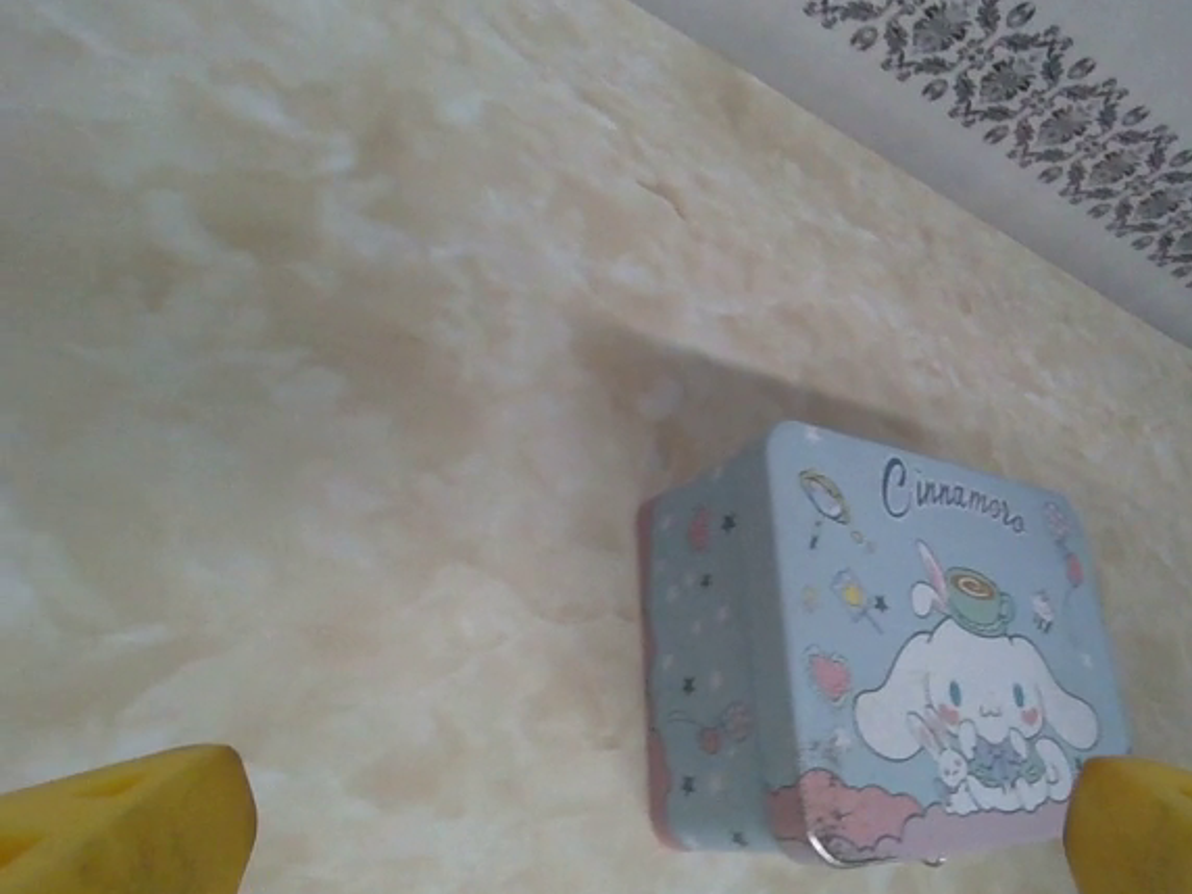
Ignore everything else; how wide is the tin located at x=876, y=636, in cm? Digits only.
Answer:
12.8
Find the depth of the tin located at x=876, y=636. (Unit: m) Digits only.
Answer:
0.248
